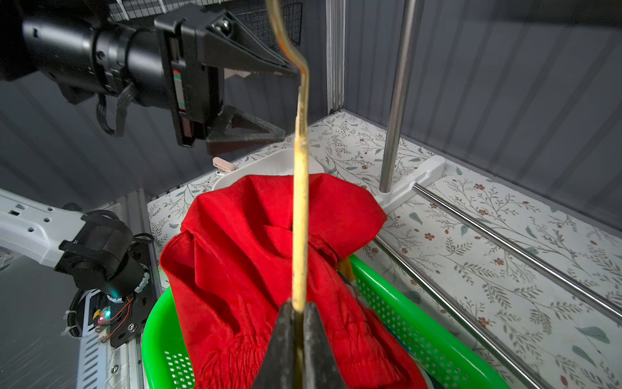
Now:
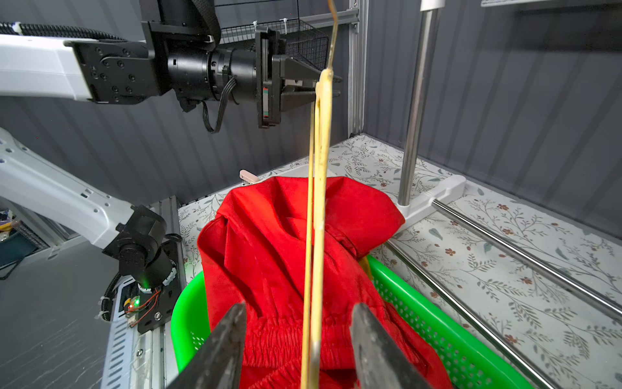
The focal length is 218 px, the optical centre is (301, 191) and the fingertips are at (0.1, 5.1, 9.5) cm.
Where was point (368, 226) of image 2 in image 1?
[348, 228]
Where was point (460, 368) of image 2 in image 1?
[439, 363]
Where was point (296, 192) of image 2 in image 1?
[272, 194]
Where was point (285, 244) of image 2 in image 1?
[260, 257]
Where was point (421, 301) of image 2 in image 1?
[402, 300]
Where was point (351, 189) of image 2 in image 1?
[331, 188]
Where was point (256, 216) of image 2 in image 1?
[226, 227]
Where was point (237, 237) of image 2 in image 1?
[206, 253]
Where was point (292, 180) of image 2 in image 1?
[267, 178]
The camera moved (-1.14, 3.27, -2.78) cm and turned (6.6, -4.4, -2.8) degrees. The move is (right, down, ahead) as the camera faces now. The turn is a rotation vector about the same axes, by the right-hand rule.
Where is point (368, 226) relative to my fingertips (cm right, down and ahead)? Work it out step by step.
Same point in image 1: (348, 228)
Lens distortion: small
Without the rotation = (348, 228) rotated by (-6.6, 4.4, 2.8) degrees = (365, 258)
Shift in y = 258 − 226 = 32 px
Pixels from centre = 258 − 191 = 67 px
Depth = (focal length × move down − pixels from centre × move ahead) ÷ shift = (218 × 3.27 − 67 × (-2.78)) ÷ 32 = (712.86 − (-186.26)) ÷ 32 = 899.12 ÷ 32 = 28.1 cm
Right of the camera ≈ 8.6 cm
Down from the camera ≈ 4.2 cm
From the fingertips = (right, down, depth) − fingertips = (8.6, 4.2, 28.1) − (0.1, 5.1, 9.5) = (8.5, -0.9, 18.6) cm
Would closing now pinch that exact spot? no
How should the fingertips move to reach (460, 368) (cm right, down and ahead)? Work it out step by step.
Same point in image 1: (439, 363)
Lens distortion: small
Without the rotation = (439, 363) rotated by (-6.6, 4.4, 2.8) degrees = (471, 429)
Shift in y = 429 − 368 = 61 px
Pixels from centre = 429 − 191 = 238 px
Depth = (focal length × move down − pixels from centre × move ahead) ÷ shift = (218 × 3.27 − 238 × (-2.78)) ÷ 61 = (712.86 − (-661.64)) ÷ 61 = 1374.5 ÷ 61 = 22.5 cm
Right of the camera ≈ 16.5 cm
Down from the camera ≈ 17.0 cm
From the fingertips = (right, down, depth) − fingertips = (16.5, 17.0, 22.5) − (0.1, 5.1, 9.5) = (16.4, 11.9, 13.0) cm
Would closing now pinch that exact spot? no
